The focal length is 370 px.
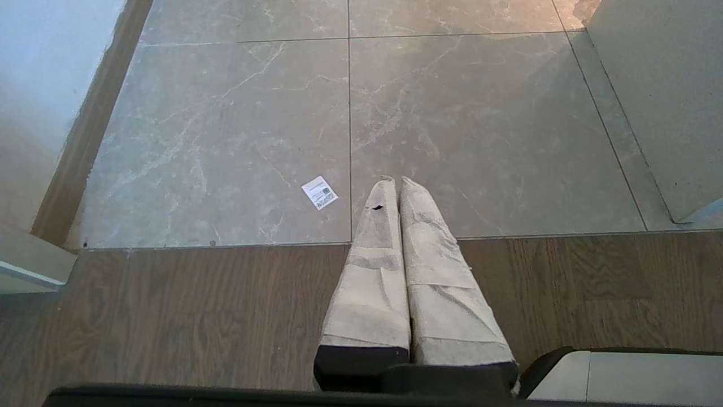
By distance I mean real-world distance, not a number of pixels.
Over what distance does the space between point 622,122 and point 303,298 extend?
0.850 m

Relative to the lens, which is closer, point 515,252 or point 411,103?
point 515,252

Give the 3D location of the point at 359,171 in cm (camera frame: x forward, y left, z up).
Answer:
(82.7, 0.2, 8.9)

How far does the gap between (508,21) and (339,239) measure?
0.820 m

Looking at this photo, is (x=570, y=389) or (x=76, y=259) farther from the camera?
(x=76, y=259)

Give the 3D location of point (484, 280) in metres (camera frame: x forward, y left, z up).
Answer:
(0.710, -0.240, -0.134)

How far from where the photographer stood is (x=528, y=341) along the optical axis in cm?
66.2

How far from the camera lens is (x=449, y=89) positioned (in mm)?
936

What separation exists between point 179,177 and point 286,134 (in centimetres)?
26.0

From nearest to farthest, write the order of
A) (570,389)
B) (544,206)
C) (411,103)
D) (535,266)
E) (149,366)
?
1. (570,389)
2. (149,366)
3. (535,266)
4. (544,206)
5. (411,103)

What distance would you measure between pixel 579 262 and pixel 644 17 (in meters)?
0.577

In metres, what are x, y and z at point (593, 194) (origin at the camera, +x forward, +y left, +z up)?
(0.792, -0.508, 0.038)

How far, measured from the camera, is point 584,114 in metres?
0.892

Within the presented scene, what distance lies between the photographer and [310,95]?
3.061ft

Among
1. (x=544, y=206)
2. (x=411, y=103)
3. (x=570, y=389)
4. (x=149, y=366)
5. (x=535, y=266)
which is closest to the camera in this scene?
(x=570, y=389)

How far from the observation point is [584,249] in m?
0.738

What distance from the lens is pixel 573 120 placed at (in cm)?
88.3

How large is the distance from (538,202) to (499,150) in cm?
15.1

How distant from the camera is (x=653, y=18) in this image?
0.784m

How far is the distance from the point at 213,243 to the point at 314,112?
39.4 cm

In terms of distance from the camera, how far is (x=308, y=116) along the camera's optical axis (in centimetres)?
90.0

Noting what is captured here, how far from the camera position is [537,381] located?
415 mm
